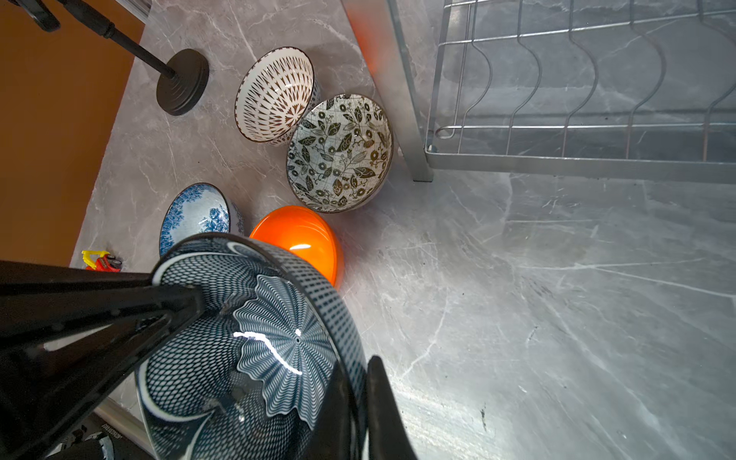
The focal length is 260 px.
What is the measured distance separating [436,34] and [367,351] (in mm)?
341

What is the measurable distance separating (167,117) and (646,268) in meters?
0.666

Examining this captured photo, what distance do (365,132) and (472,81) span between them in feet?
0.406

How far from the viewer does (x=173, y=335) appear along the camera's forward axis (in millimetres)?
121

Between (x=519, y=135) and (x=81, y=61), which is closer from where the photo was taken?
(x=519, y=135)

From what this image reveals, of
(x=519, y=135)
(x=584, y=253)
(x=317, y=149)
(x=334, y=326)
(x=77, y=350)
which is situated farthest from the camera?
(x=317, y=149)

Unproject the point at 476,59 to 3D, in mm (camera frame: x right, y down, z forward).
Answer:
(126, -167, 278)

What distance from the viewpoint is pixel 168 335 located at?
119 mm

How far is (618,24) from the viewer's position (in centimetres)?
23.5

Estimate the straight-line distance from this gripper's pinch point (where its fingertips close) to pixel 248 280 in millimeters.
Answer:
75

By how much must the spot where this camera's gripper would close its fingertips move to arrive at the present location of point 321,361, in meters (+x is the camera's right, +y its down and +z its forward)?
(-0.020, 0.014, 0.036)

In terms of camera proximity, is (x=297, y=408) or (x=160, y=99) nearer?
(x=297, y=408)

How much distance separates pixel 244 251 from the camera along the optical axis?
0.365ft

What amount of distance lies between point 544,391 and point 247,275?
0.798 ft

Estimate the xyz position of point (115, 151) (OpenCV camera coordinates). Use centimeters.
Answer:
(-48.3, -13.5, 50.9)

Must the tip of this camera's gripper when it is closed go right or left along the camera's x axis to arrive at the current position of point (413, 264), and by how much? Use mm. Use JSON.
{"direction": "right", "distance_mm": 54}

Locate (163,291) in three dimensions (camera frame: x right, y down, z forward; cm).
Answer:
(-8.7, 2.7, 11.5)

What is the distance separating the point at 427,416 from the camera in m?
0.235

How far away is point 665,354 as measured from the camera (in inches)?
7.41

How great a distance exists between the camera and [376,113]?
0.833 ft

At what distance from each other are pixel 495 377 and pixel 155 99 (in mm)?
670

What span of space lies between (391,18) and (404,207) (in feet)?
0.597

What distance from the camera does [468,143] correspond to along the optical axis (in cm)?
26.6

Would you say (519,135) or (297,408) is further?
(519,135)

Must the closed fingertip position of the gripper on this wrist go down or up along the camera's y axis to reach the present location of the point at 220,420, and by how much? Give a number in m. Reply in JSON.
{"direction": "down", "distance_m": 0.040}

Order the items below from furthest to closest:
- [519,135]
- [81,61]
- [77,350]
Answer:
[81,61] → [519,135] → [77,350]

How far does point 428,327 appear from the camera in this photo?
24.8 centimetres
